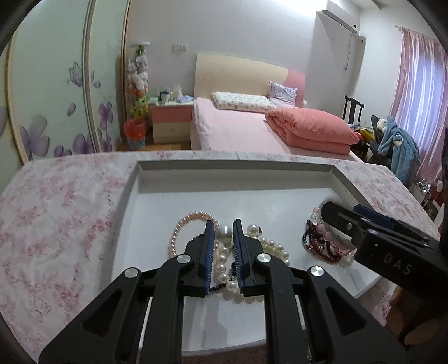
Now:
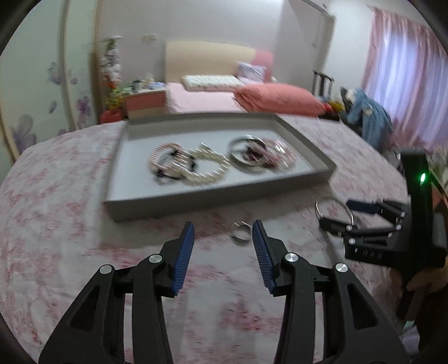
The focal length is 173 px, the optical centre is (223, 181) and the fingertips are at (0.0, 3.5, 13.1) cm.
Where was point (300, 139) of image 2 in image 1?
[356, 197]
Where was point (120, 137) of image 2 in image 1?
[130, 184]
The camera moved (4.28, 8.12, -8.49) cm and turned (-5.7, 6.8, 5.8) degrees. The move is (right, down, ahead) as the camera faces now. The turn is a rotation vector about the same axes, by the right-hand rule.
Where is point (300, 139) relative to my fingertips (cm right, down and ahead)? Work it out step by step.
Same point in image 1: (356, 197)
Lens distortion: too large to triangulate
Depth by eye ~ 31.4 cm
Right of the camera ~ 15.2 cm
Down from the camera ~ -8.6 cm
From the fingertips = (right, down, depth) - fingertips = (15.2, -8.6, 31.4) - (0.0, 3.5, 13.1) = (15.2, -12.1, 18.3) cm
Would the fingertips close on that exact spot? no
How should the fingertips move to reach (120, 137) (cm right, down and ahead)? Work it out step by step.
Same point in image 1: (130, 184)
Lens distortion: too large to triangulate
Depth by eye ~ 23.8 cm
Right of the camera ~ -16.6 cm
Down from the camera ~ -7.2 cm
From the fingertips = (right, down, depth) - fingertips = (-16.6, -7.2, 23.8) - (0.0, 3.5, 13.1) = (-16.6, -10.7, 10.7) cm
Would the fingertips close on that exact spot? no
